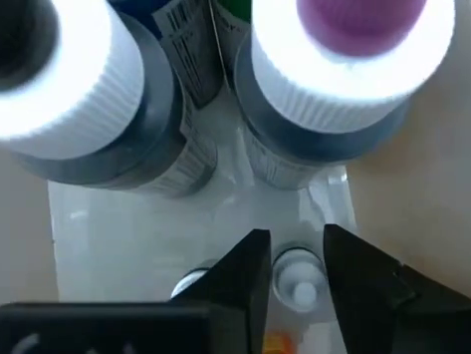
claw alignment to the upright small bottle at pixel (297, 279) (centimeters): left 0.1, down 0.9
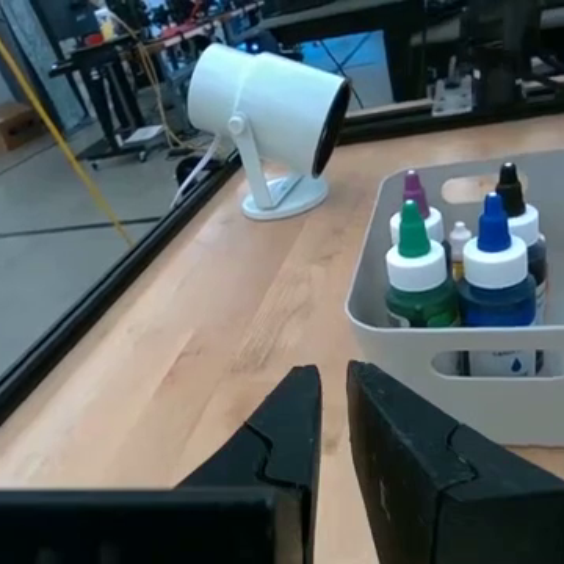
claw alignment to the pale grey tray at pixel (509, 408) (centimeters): right 9.8, down 8.1
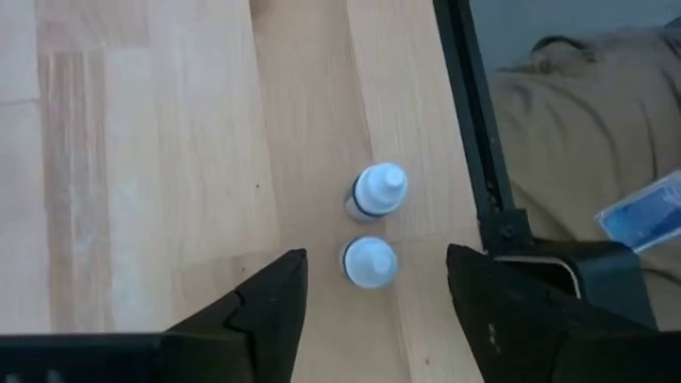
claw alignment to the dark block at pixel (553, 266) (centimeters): right 6.1, down 0.7
